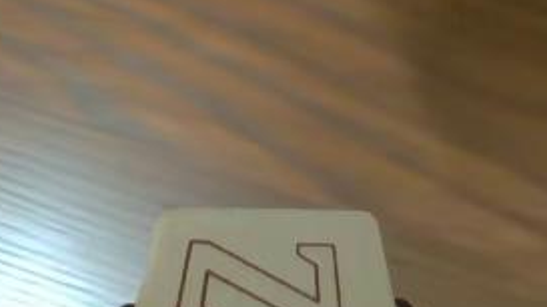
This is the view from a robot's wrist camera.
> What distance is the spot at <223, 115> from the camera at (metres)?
0.215
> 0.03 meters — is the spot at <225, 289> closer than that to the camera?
No.
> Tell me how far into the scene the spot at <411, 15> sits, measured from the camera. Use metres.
0.212
